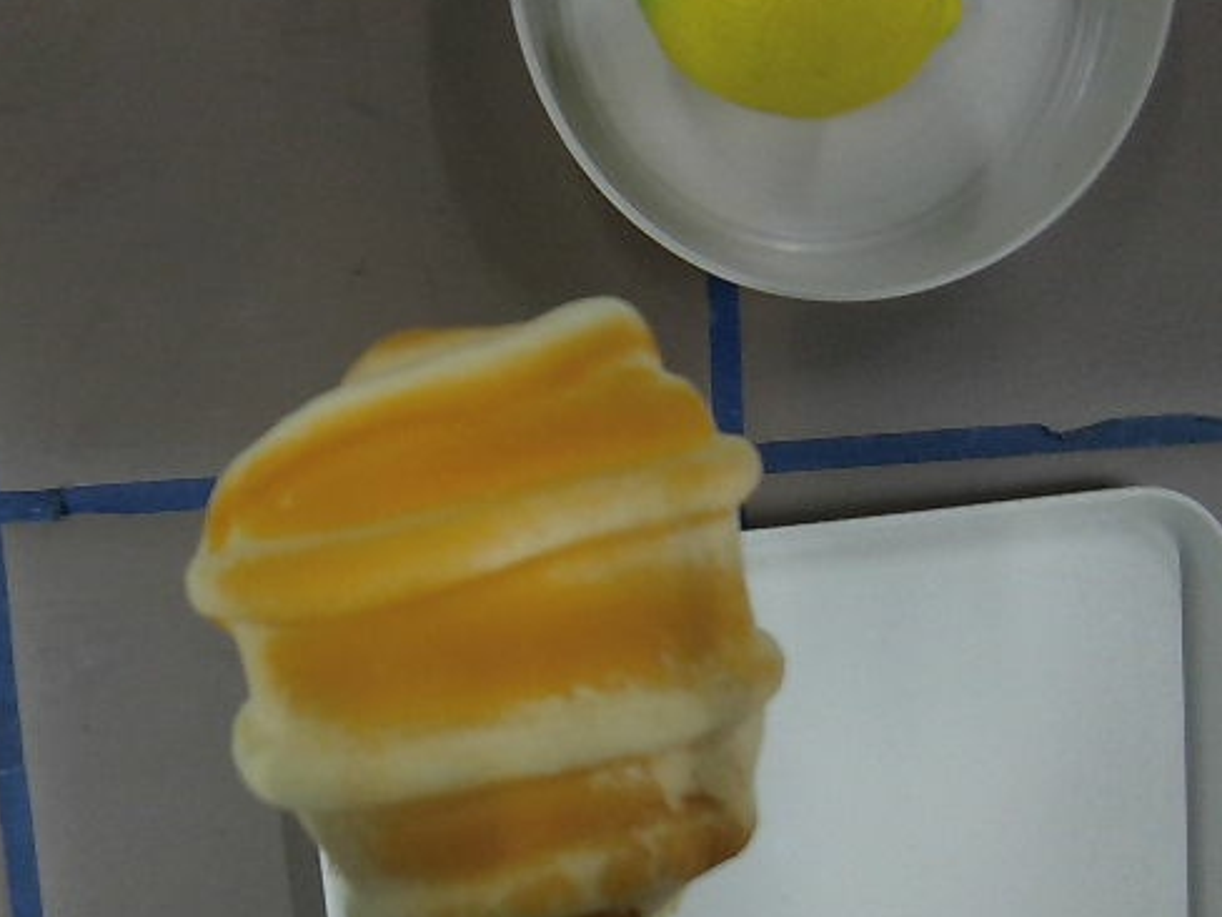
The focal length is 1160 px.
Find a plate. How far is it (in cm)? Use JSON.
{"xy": [887, 199], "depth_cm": 36.3}
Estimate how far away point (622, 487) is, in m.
0.12
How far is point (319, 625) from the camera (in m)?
0.12
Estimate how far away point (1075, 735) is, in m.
0.39
